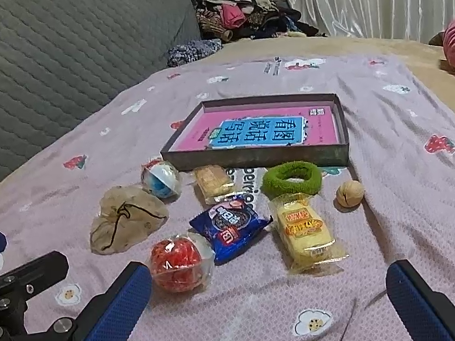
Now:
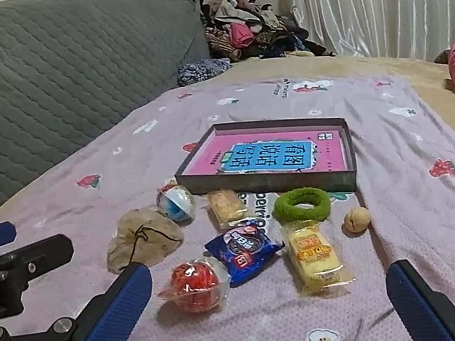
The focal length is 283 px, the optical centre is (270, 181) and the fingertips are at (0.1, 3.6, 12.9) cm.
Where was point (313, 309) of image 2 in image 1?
[303, 288]
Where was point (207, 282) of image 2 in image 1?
[188, 258]
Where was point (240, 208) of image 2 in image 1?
[227, 182]
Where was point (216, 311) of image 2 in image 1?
[200, 290]
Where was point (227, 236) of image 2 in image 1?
[212, 211]
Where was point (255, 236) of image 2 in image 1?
[241, 211]
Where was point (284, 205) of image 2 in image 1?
[273, 178]
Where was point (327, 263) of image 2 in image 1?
[318, 238]
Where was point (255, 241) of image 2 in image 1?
[242, 216]
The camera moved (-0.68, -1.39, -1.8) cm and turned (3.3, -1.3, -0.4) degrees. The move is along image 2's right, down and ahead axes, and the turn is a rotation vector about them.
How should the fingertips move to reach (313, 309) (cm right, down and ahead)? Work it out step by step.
In image 1: (303, 288)
Lens distortion: too large to triangulate
Estimated depth ≈ 24.6 cm
Right of the camera ≈ 4.0 cm
Down from the camera ≈ 12.2 cm
Offset = (right, down, depth) - fingertips = (4.0, 12.2, 24.6) - (0.1, 3.6, 12.9) = (3.9, 8.6, 11.7) cm
Between the fingers? no
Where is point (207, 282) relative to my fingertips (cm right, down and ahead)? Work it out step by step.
In image 1: (188, 258)
Lens distortion: small
Corrected for the turn = (188, 258) rotated by (-3.3, 1.3, 0.4) degrees = (193, 275)
Shift in x = 193 - 207 = -14 px
Pixels from centre = 193 - 270 = -77 px
Depth = (focal length * move right - pixels from centre * move ahead) / shift = (283 * (-0.68) - (-77) * (-1.8)) / (-14) = (-192.44 - 138.6) / (-14) = -331.04 / (-14) = 23.6 cm
Right of the camera ≈ -5.6 cm
Down from the camera ≈ 9.0 cm
Offset = (right, down, depth) - fingertips = (-5.6, 9.0, 23.6) - (0.1, 3.6, 12.9) = (-5.7, 5.4, 10.7) cm
Between the fingers? no
